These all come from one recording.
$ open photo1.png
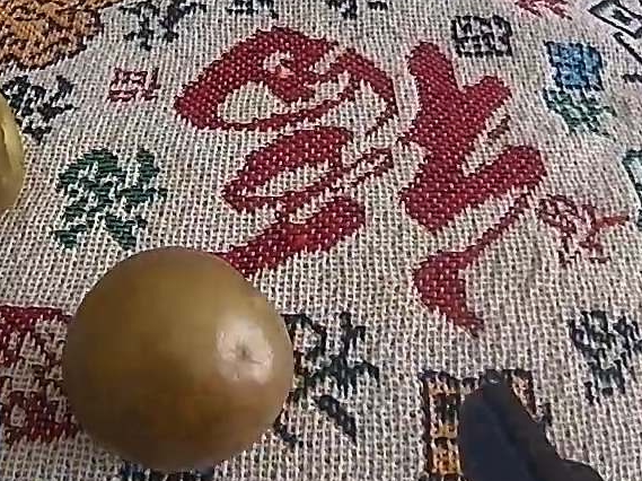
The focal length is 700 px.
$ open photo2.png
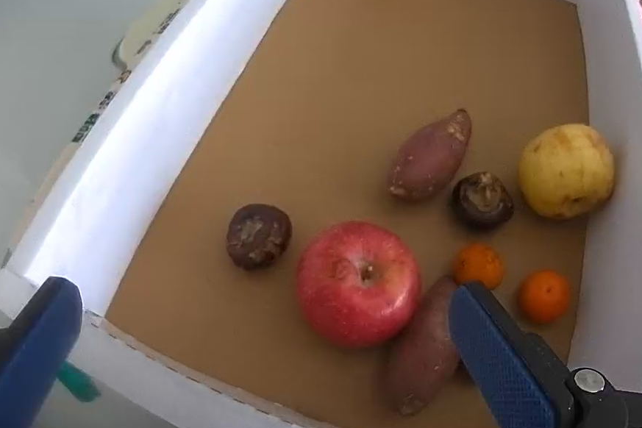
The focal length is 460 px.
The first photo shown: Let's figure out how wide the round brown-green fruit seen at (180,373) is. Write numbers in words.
Forty-five millimetres.
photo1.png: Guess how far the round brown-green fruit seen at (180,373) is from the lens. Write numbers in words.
One hundred twenty-six millimetres.
